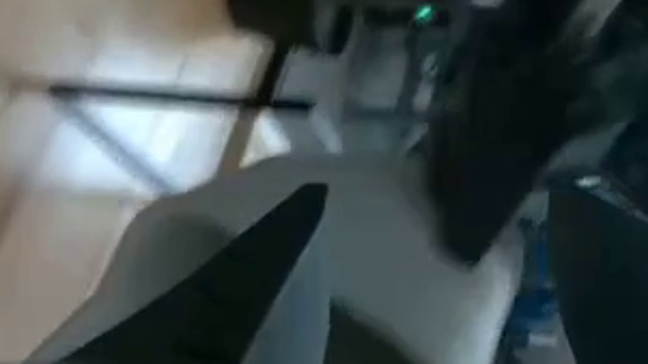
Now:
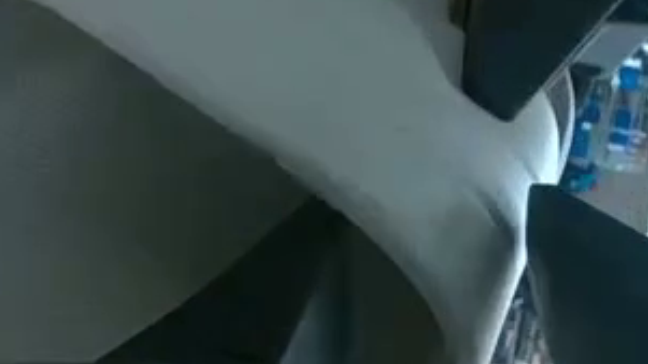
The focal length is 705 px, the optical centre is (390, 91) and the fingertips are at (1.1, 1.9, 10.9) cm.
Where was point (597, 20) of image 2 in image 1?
[528, 192]
